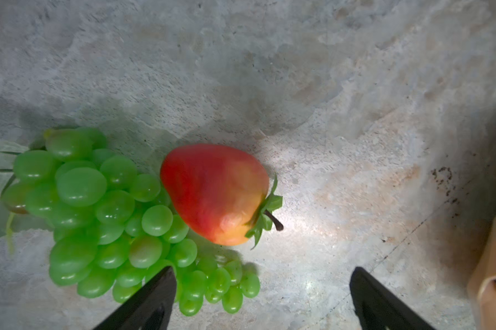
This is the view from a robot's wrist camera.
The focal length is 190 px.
A pointer held at the strawberry @ 214,194 should indicate the grapes @ 114,222. Which way in the image does it aim horizontally, left or right?
A) left
B) right
-> A
Which way would a fan aimed from the strawberry @ 214,194 at the grapes @ 114,222 push the air, left or right as seen by the camera?
A) left
B) right
-> A
